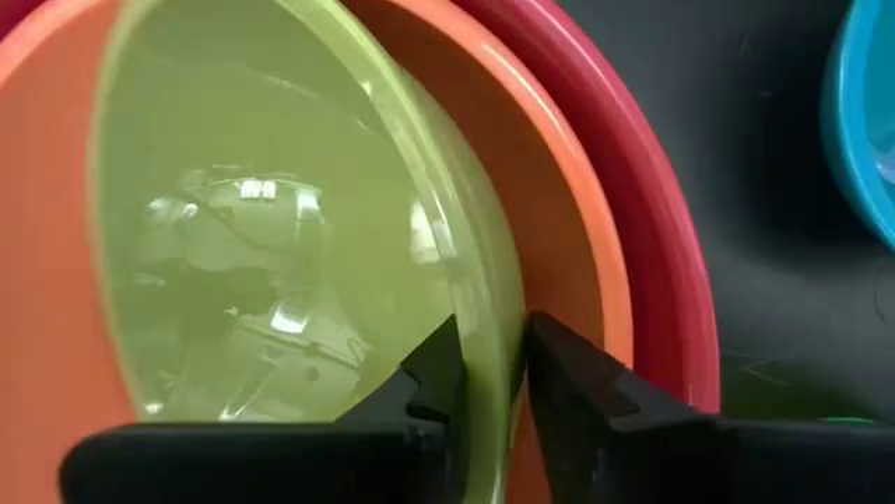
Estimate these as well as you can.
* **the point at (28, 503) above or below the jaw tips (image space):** below
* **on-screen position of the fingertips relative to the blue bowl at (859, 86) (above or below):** below
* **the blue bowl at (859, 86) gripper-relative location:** right: 12.2 centimeters, then up: 5.5 centimeters, then forward: 6.0 centimeters
